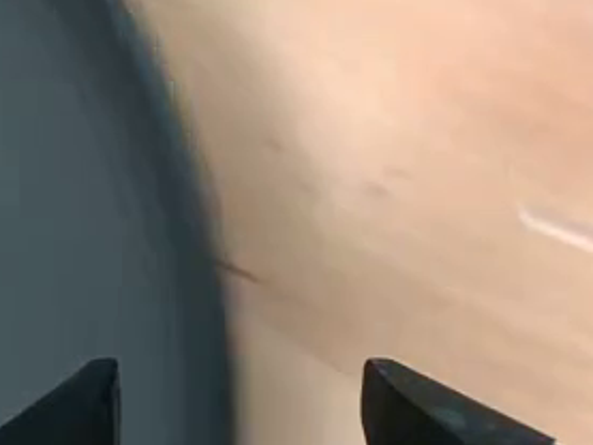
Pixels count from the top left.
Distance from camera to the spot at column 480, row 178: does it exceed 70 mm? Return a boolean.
true
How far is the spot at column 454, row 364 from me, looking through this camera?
130 mm
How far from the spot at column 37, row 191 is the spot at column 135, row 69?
35 mm
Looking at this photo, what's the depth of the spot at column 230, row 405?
141 mm
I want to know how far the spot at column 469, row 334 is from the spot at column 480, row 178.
28 mm
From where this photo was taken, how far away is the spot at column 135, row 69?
139 mm
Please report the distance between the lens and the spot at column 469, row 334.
129 mm
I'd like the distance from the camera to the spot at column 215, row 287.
140 mm
